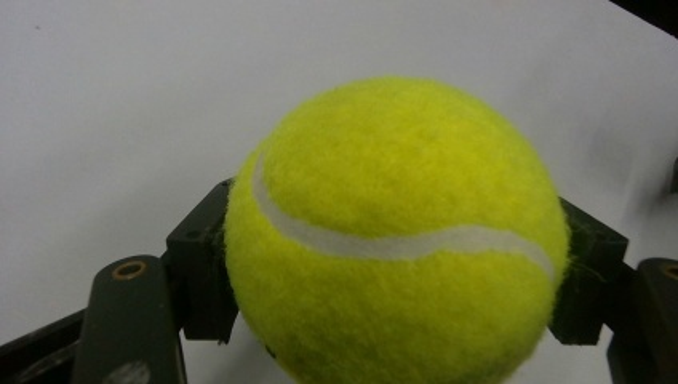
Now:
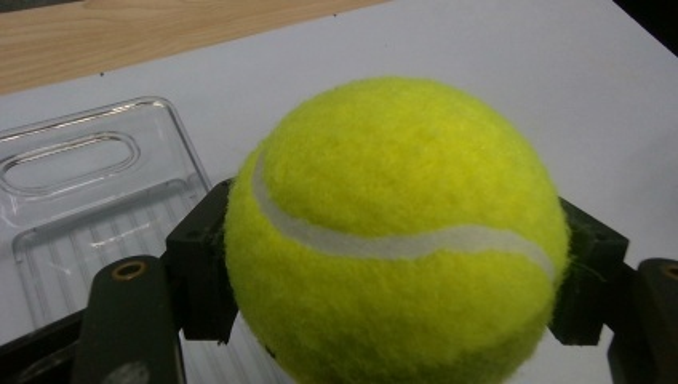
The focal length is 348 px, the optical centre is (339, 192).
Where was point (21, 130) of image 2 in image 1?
out of view
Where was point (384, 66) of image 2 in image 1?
[31, 61]
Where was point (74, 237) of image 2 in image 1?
out of view
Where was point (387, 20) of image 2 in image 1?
out of view
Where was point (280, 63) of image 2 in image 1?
out of view
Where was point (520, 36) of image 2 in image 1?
out of view
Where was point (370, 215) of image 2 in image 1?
moved
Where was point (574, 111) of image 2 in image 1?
[404, 54]
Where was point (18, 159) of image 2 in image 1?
out of view
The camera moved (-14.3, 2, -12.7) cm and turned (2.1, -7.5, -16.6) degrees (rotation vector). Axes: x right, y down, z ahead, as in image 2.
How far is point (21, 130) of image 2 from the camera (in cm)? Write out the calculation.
Match in image 1: out of view, so can't triangulate
Depth by eye: about 21.9 cm
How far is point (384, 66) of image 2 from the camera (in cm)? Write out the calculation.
Match in image 1: (31, 61)
Lens distortion: small
With the camera's turn undone = (31, 61) rotated by (-2.1, 7.5, 16.6) degrees = (149, 19)
Disparity in x = 149 - 384 = -235 px
Pixels from centre = 149 - 339 = -190 px
Depth = (focal length * move right - pixels from centre * move ahead) / disparity = (348 * (-14.3) - (-190) * (-12.7)) / (-235) = (-4976.4 - 2413) / (-235) = -7389.4 / (-235) = 31.4 cm
